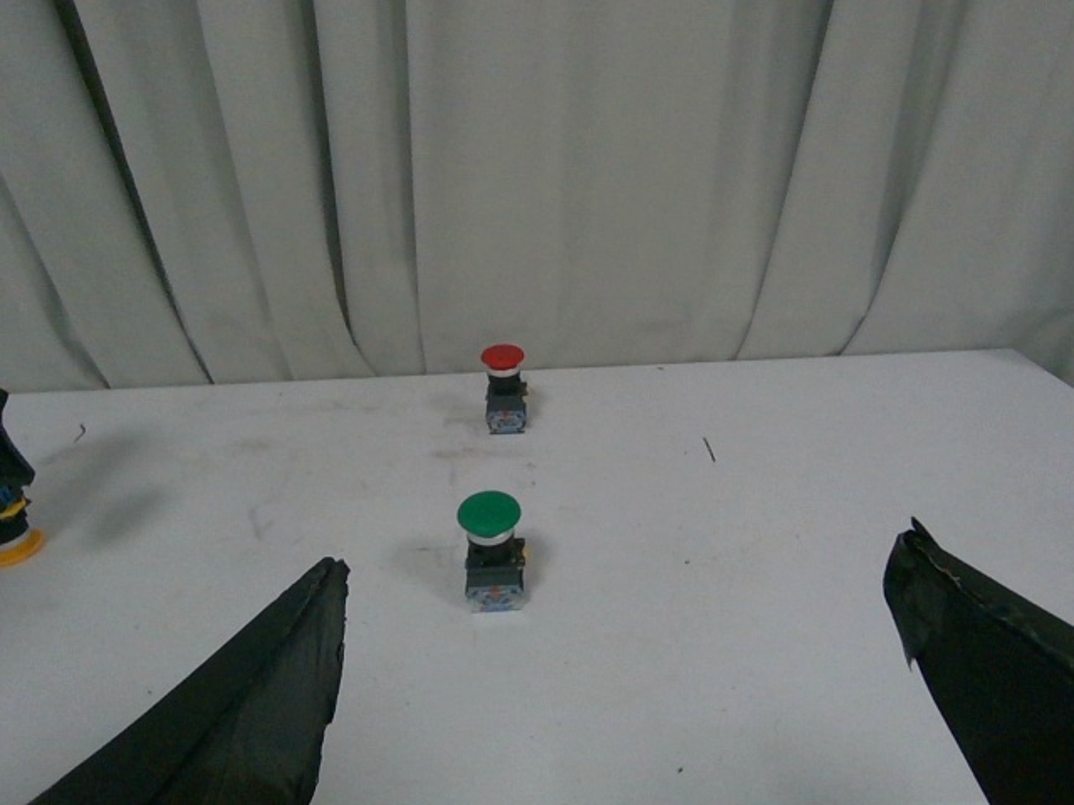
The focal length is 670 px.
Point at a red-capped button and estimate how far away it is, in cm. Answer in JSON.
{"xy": [500, 356], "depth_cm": 58.3}
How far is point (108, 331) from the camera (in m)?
0.663
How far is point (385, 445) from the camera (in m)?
0.602
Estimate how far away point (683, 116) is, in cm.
55.8
